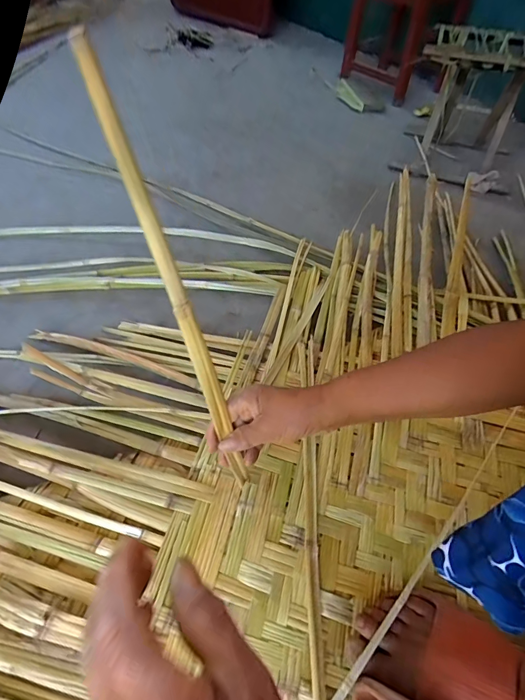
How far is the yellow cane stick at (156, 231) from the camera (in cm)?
33.5
